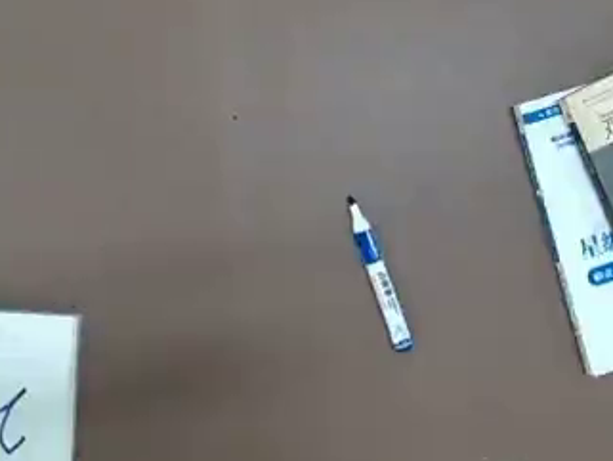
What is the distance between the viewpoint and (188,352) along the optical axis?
0.625 metres

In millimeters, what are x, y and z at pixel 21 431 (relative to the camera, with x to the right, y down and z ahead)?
(-236, 166, 618)

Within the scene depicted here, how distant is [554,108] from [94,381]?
44.6 cm

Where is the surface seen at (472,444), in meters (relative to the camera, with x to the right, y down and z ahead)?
(0.143, 0.184, 0.636)

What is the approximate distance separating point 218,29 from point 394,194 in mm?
198

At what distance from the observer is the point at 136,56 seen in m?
0.605

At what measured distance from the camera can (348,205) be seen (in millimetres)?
617

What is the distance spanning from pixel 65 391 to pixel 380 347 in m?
0.265

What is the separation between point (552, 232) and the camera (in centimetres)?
61.5

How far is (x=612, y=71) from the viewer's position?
614 mm

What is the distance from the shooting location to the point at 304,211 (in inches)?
24.32

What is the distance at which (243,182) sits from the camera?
0.615 meters

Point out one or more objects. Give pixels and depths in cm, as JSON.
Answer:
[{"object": "marker", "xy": [379, 276], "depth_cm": 61.5}]

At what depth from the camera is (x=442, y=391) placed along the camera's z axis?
632mm

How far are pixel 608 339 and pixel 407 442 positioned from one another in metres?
0.191
